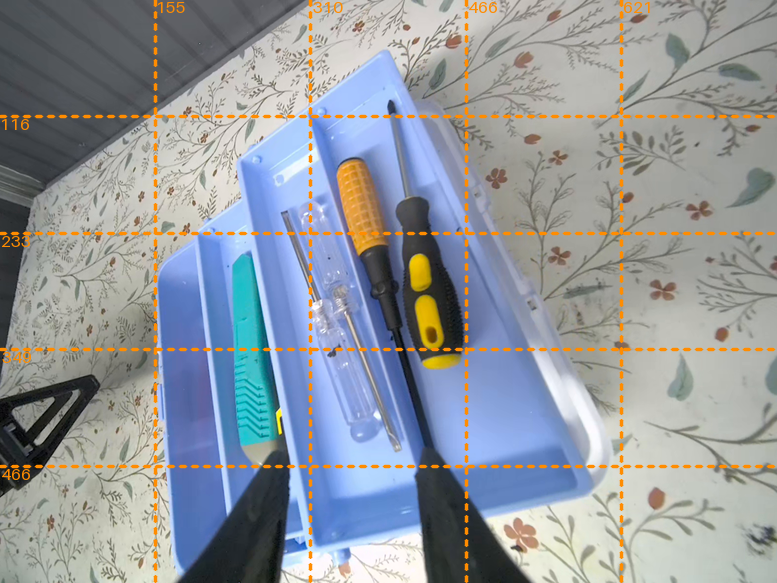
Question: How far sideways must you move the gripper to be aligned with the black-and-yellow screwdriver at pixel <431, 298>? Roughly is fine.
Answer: 0.04 meters to the right

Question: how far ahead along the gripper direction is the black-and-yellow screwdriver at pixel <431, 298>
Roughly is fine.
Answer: 0.07 meters

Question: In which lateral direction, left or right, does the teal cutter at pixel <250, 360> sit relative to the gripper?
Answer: left

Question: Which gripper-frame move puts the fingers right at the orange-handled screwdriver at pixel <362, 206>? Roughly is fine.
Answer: 0.01 meters to the right, then 0.04 meters up, then 0.12 meters forward

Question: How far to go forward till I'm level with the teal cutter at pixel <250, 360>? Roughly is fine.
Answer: 0.14 meters

